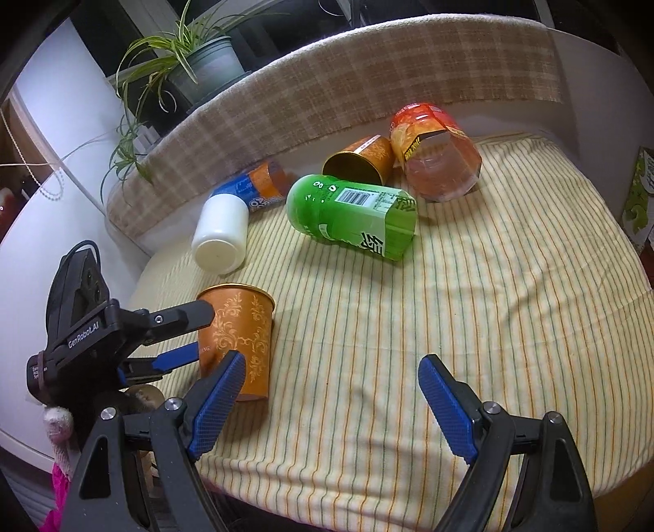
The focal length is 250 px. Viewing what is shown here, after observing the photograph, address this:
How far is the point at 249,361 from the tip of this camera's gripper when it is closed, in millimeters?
77

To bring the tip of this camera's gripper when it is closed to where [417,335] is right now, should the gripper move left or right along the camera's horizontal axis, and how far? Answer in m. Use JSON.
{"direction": "right", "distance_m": 0.064}

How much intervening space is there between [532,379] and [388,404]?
0.105 meters

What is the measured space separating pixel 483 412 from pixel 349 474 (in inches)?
4.63

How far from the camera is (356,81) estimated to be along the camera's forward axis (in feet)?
0.790

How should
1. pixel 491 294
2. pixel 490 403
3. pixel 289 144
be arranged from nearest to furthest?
pixel 490 403
pixel 491 294
pixel 289 144

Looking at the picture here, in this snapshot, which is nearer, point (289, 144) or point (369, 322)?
point (369, 322)

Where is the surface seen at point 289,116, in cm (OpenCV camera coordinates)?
(-5.3, -22.4, 28.9)

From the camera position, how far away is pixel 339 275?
0.776ft

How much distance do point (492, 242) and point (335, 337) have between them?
0.159 m

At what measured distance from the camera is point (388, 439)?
0.142 metres

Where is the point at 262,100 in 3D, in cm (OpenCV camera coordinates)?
(-8.9, -24.2, 26.8)

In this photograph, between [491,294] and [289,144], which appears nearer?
[491,294]

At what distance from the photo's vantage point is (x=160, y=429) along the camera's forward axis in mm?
54

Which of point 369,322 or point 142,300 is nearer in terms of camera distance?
point 369,322

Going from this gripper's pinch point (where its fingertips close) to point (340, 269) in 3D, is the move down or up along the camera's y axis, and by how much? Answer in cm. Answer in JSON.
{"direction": "up", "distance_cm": 4.8}

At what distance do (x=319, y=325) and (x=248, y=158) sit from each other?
28.8cm

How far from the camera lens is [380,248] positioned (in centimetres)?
19.5

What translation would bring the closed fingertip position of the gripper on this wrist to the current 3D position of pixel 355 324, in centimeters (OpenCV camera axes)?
(2.1, -0.1, 7.2)

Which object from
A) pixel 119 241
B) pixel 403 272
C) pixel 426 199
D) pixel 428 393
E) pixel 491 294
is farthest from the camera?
pixel 119 241

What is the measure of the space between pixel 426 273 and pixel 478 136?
9.76 inches

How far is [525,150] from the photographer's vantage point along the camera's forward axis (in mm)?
213

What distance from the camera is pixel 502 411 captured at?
0.205ft

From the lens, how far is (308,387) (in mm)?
187

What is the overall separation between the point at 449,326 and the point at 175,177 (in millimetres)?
473

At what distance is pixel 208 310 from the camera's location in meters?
0.155

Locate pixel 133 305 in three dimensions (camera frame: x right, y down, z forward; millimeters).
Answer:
(-427, 54, 432)
